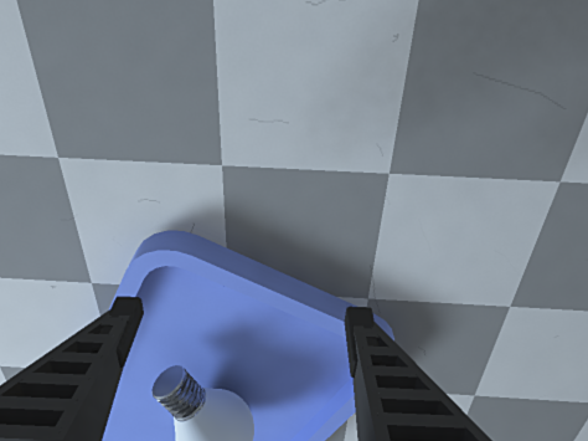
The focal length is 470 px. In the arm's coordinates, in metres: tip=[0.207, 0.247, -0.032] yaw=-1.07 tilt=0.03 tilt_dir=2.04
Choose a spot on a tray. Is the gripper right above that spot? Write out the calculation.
Tray: at (232, 347)
Where the gripper would land: (258, 227)
Offset right in the image ≈ -0.011 m
Offset up in the image ≈ -0.064 m
Image right, in the arm's axes = (cos(yaw), sin(yaw)) = (cos(-1.07), sin(-1.07)) = (0.480, -0.877)
Image up, in the arm's axes = (-sin(yaw), cos(yaw)) = (0.877, 0.480)
Move = offset right * image right + offset up * image up = -0.011 * (0.480, -0.877) + (-0.064) * (0.877, 0.480) = (-0.061, -0.021) m
Goal = tip + move = (0.207, 0.247) + (-0.061, -0.021) = (0.146, 0.226) m
Distance to move = sqrt((-0.061)^2 + (-0.021)^2) = 0.065 m
Lined up (within 0.02 m)? 0.065 >= 0.02, so no
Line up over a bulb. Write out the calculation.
Bulb: at (205, 415)
Where the gripper would land: (258, 227)
Offset right in the image ≈ -0.020 m
Offset up in the image ≈ -0.079 m
Image right, in the arm's axes = (cos(yaw), sin(yaw)) = (cos(-1.07), sin(-1.07)) = (0.480, -0.877)
Image up, in the arm's axes = (-sin(yaw), cos(yaw)) = (0.877, 0.480)
Move = offset right * image right + offset up * image up = -0.020 * (0.480, -0.877) + (-0.079) * (0.877, 0.480) = (-0.079, -0.020) m
Goal = tip + move = (0.207, 0.247) + (-0.079, -0.020) = (0.128, 0.227) m
Distance to move = sqrt((-0.079)^2 + (-0.020)^2) = 0.081 m
Lined up before moving (within 0.02 m)? 0.081 >= 0.02, so no
